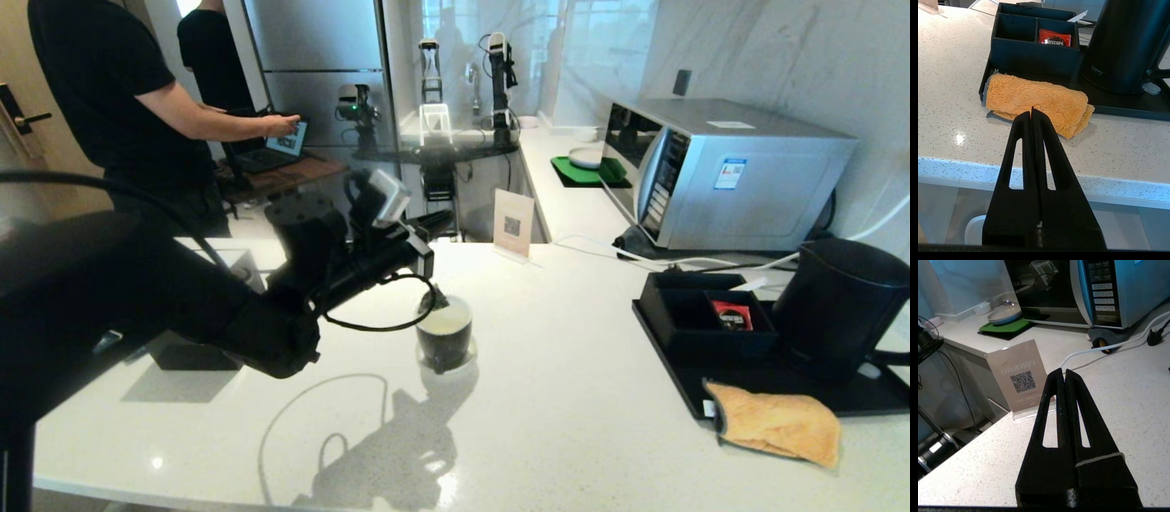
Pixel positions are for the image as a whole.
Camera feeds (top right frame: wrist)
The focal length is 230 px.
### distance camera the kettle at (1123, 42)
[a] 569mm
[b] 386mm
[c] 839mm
b

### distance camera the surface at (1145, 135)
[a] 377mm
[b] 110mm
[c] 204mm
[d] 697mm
a

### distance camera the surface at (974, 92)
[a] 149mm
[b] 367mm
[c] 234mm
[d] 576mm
b

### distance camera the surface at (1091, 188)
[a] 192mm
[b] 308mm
b

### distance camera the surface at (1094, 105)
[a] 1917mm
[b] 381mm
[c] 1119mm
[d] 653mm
b

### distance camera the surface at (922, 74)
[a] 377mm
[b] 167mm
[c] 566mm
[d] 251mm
a

